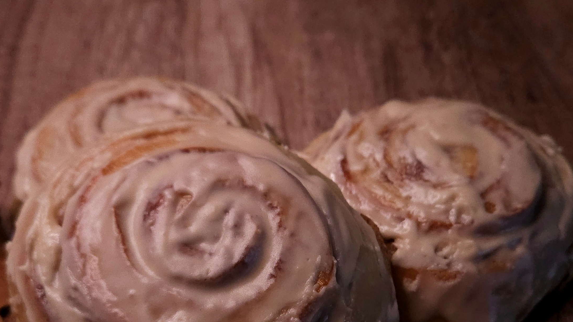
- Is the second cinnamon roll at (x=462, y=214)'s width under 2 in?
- No.
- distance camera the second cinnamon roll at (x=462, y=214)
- 10.5 in.
